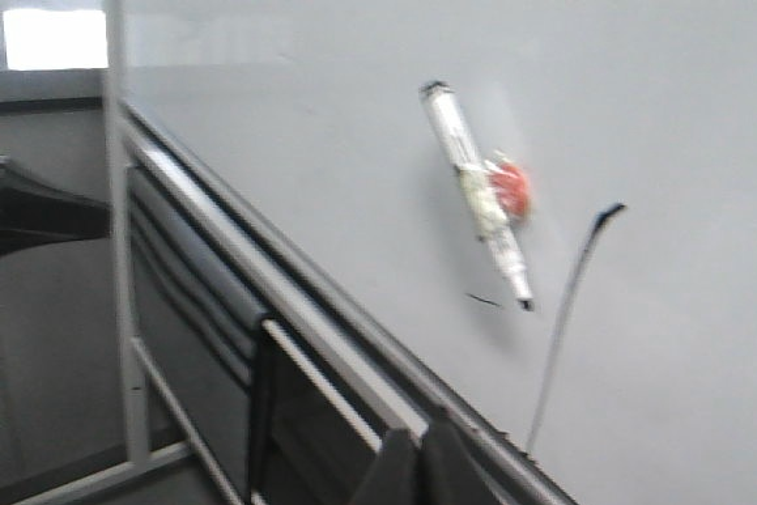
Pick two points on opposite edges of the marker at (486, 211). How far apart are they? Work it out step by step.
Physical size ≈ 13.3 cm
Endpoints: (433, 82), (528, 310)
Apparent size = √((528 − 433)² + (310 − 82)²) = 247 px
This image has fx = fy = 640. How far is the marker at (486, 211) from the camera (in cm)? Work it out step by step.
Distance from the camera = focal length × physical size ÷ apparent size = 640 × 13.3 ÷ 247 = 34.5 cm
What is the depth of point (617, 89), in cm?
28.0
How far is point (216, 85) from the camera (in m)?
0.596
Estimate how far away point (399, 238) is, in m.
0.429
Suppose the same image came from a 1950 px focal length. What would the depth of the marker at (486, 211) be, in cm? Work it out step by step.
Distance from the camera = focal length × physical size ÷ apparent size = 1950 × 13.3 ÷ 247 = 105.0 cm
